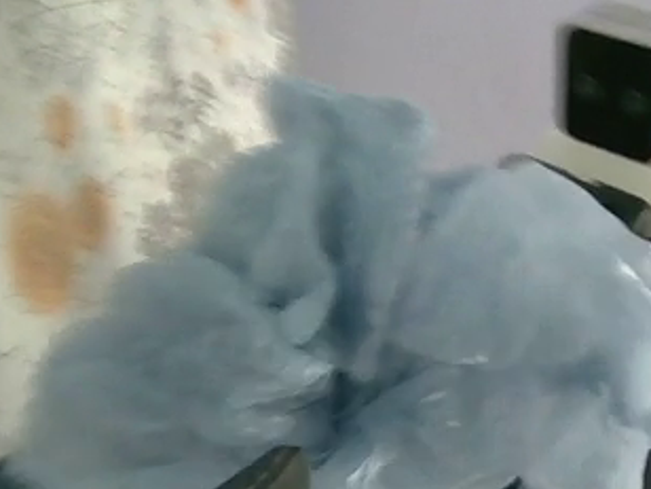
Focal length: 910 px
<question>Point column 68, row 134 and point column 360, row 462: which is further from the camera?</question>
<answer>point column 68, row 134</answer>
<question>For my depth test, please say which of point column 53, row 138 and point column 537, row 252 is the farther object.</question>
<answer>point column 53, row 138</answer>
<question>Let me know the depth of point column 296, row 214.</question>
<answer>around 176 mm</answer>
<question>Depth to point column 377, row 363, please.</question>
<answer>around 177 mm</answer>
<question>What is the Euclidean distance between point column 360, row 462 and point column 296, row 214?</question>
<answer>around 49 mm</answer>
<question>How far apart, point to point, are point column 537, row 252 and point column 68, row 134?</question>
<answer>around 260 mm</answer>
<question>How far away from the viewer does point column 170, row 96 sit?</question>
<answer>around 481 mm</answer>
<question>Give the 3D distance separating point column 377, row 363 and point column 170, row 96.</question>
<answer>around 329 mm</answer>
